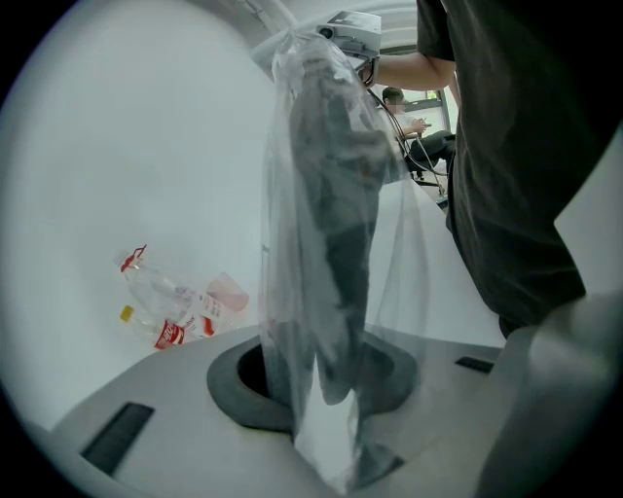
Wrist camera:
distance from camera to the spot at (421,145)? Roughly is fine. 38 inches or so.
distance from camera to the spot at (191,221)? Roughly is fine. 13 inches or so.
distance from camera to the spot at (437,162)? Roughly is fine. 40 inches or so.
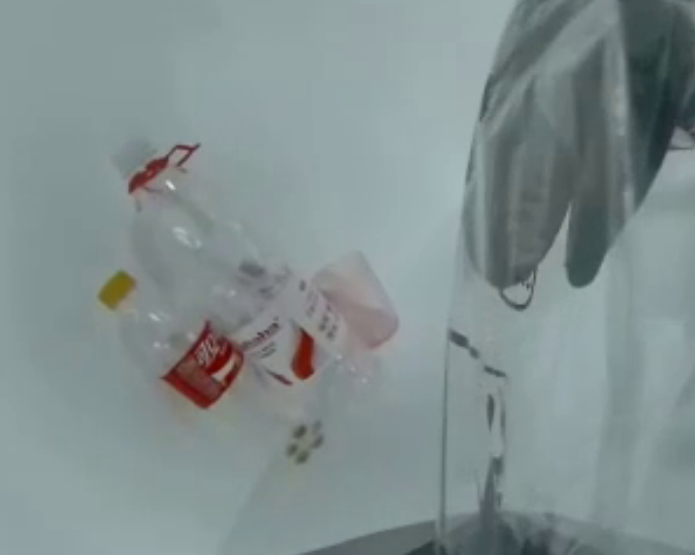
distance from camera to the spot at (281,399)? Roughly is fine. 14 inches or so.
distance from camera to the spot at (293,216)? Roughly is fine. 17 inches or so.
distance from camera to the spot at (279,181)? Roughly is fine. 16 inches or so.
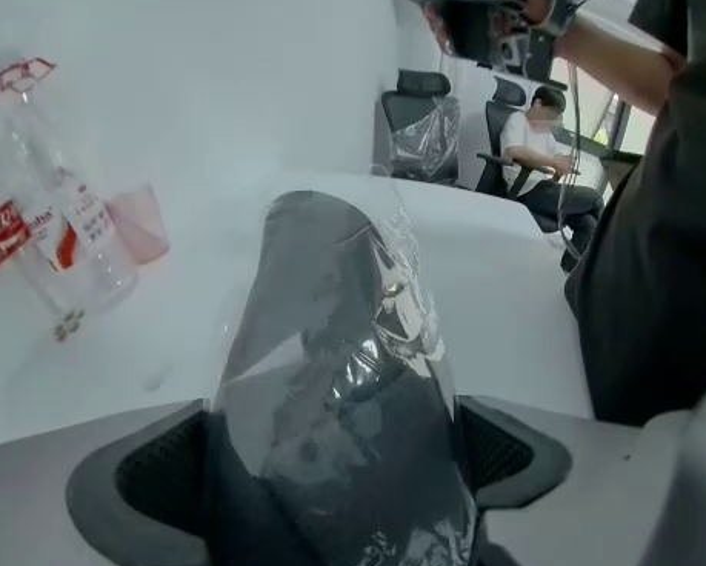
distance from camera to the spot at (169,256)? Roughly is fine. 11 inches or so.
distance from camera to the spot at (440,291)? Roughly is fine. 9 inches or so.
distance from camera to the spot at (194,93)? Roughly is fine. 11 inches or so.
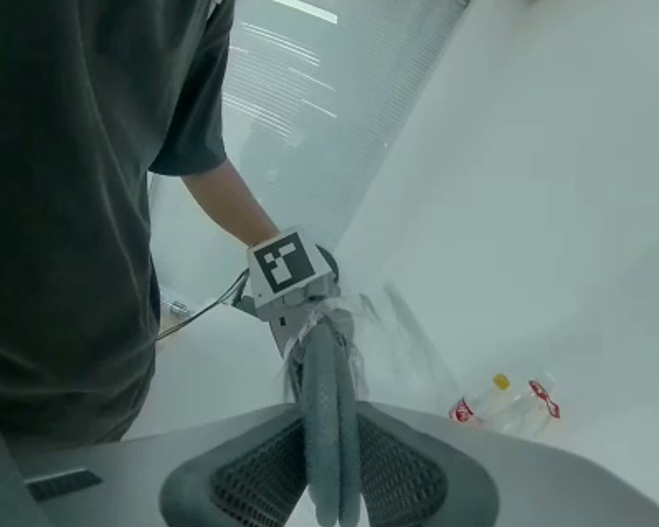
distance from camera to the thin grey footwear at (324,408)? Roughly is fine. 3 inches or so.
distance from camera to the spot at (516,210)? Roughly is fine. 20 inches or so.
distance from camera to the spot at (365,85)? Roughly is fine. 45 inches or so.
